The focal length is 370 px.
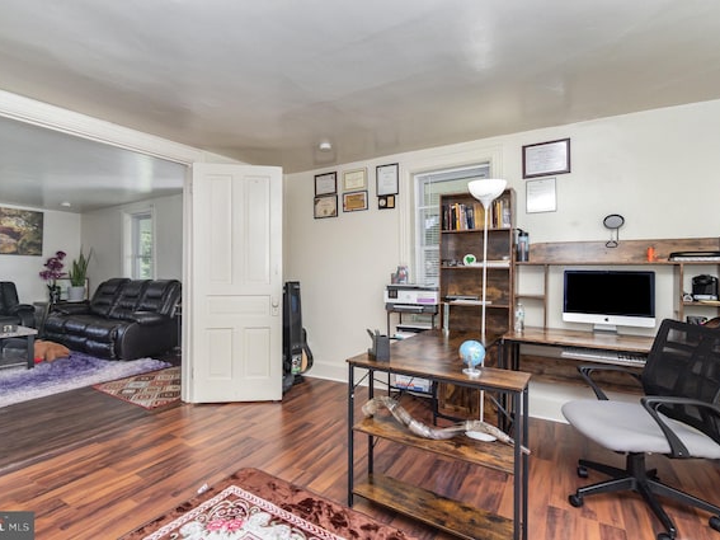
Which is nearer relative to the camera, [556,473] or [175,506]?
[175,506]

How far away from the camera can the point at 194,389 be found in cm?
331

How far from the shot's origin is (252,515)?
184 centimetres

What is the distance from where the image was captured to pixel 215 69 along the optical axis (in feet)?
7.01

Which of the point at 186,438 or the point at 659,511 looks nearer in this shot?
the point at 659,511

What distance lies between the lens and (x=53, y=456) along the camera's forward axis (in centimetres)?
238

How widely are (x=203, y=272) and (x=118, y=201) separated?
4239 millimetres

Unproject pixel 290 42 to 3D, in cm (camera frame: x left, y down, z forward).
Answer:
(36, -117, 190)

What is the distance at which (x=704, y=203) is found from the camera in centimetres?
262

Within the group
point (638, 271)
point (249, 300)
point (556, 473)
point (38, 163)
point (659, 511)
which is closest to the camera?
point (659, 511)

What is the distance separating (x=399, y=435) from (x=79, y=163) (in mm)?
4564

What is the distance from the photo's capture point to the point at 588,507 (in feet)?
6.38

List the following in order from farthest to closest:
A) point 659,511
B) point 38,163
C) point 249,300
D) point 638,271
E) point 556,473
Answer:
point 38,163, point 249,300, point 638,271, point 556,473, point 659,511

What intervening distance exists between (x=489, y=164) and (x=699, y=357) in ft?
6.82

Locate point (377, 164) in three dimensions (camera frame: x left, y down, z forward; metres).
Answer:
(-0.18, -1.09, 3.86)

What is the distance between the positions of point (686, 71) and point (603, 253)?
122cm

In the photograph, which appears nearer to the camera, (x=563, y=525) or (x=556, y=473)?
(x=563, y=525)

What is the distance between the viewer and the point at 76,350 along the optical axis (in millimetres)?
5141

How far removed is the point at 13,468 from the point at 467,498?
106 inches

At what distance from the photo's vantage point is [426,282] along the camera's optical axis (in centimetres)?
375

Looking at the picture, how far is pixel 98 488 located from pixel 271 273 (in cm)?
194

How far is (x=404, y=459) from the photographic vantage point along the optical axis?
7.90 ft

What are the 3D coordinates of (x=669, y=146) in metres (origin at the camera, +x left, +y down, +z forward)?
(-2.21, -0.88, 2.70)
